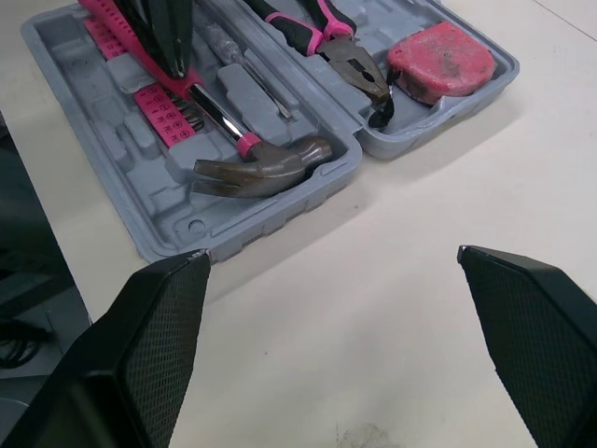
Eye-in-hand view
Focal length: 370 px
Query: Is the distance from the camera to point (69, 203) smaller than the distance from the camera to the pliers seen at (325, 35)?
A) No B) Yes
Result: B
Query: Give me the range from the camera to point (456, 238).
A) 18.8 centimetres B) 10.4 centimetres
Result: A
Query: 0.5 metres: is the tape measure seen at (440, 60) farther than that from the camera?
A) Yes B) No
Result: B
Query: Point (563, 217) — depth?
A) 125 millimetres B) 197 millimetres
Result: B
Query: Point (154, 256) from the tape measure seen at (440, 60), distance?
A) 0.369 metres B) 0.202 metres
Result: B
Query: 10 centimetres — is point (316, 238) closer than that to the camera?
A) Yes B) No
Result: B
